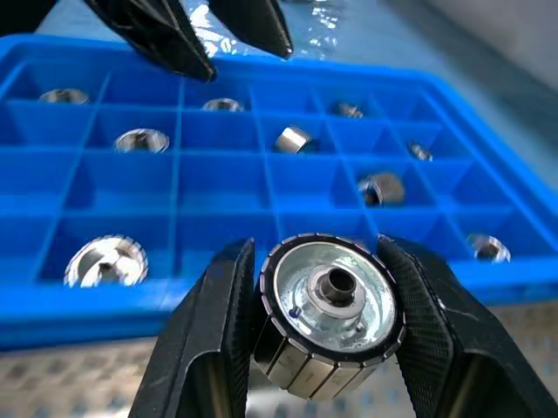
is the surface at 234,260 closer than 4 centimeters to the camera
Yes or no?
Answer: no
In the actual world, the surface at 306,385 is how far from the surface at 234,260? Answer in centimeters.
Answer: 3
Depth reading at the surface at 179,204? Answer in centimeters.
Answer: 21
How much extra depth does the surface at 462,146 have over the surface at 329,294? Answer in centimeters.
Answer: 19
